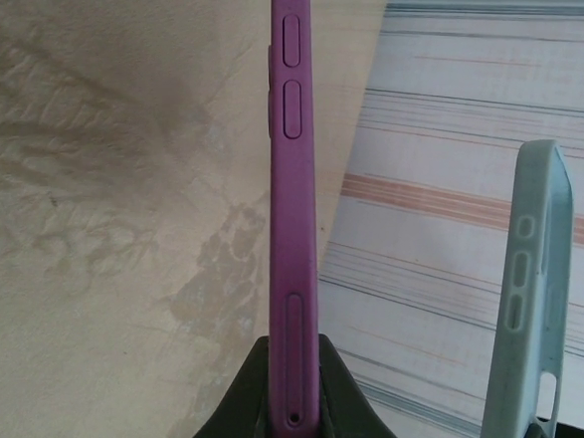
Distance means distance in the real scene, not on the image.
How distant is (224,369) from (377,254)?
0.845 feet

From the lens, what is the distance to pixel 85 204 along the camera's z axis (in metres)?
0.123

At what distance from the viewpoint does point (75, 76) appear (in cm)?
11.0

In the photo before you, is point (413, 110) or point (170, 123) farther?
point (413, 110)

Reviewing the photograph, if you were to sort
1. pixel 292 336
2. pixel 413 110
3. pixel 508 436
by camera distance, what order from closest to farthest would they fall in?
pixel 292 336 < pixel 508 436 < pixel 413 110

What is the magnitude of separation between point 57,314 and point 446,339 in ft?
1.309

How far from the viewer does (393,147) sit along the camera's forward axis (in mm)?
456

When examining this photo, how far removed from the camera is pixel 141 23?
12.8 cm

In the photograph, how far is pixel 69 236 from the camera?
120mm

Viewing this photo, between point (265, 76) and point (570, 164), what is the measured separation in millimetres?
352

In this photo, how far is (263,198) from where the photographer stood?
241 millimetres

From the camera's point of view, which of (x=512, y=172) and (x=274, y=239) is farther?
(x=512, y=172)

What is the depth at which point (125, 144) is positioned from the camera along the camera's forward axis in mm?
133

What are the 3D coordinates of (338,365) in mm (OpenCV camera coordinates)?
(9, 28, 74)

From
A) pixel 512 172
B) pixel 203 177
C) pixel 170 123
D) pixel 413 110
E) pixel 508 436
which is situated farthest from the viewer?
pixel 413 110

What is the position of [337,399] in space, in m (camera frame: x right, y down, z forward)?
(0.008, 0.030, 0.064)

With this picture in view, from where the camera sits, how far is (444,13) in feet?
1.467

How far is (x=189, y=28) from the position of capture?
0.149 meters

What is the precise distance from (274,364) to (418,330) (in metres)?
0.407

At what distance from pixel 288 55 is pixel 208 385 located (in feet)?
0.687

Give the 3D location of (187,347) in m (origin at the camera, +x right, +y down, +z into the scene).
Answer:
(-0.054, 0.067, 0.199)

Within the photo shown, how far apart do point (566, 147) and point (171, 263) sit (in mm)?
414
